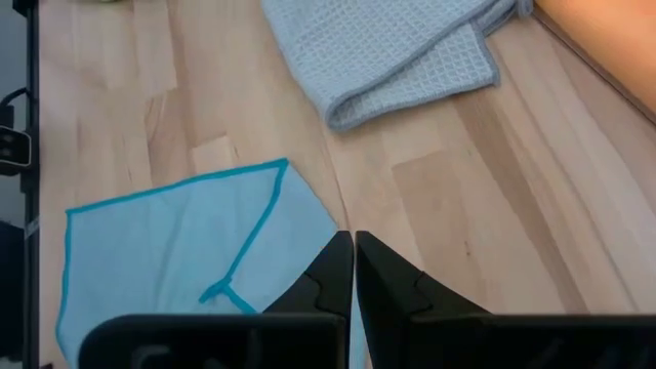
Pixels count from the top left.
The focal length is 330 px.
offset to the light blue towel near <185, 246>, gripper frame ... left 14 cm, down 11 cm, forward 17 cm
